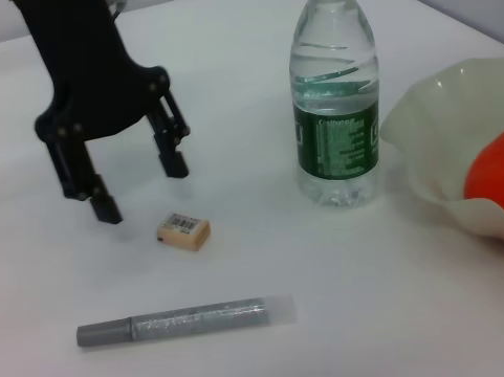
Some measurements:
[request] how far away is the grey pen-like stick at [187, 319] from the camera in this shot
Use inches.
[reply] 15.0 in
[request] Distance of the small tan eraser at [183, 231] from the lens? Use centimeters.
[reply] 44.2 cm
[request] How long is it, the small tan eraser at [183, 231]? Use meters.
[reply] 0.036 m
